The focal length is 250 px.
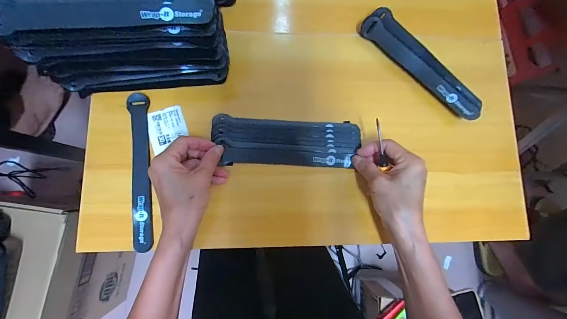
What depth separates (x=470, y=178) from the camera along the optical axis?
14.53 inches

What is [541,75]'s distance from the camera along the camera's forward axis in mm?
666

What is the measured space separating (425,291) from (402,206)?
0.093 m

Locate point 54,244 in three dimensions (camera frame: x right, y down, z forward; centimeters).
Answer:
(-39.7, 14.6, 43.9)

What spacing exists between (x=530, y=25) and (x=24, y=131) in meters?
1.398

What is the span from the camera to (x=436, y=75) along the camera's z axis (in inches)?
13.63

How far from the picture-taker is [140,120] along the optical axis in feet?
1.093

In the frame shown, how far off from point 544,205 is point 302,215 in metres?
1.056

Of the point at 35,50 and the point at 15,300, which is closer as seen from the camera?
the point at 35,50

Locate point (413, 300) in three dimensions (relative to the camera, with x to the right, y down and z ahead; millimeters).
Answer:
(146, 158, 285)

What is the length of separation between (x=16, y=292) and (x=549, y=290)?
46.99 inches

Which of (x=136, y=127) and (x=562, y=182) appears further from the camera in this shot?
(x=562, y=182)

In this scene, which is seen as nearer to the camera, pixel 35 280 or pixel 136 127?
pixel 136 127

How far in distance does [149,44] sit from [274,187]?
23.3cm

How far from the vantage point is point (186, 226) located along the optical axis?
10.39 inches

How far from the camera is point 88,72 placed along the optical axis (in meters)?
0.307

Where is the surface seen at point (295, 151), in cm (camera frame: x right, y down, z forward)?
(1.7, -1.1, 34.5)

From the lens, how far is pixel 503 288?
76.4 centimetres

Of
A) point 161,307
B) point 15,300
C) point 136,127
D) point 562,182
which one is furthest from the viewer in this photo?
point 562,182

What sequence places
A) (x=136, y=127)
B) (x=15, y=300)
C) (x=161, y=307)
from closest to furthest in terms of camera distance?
(x=161, y=307) < (x=136, y=127) < (x=15, y=300)

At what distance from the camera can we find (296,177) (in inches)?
14.49

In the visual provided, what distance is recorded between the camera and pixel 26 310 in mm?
434

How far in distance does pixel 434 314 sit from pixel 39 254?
61.0 cm
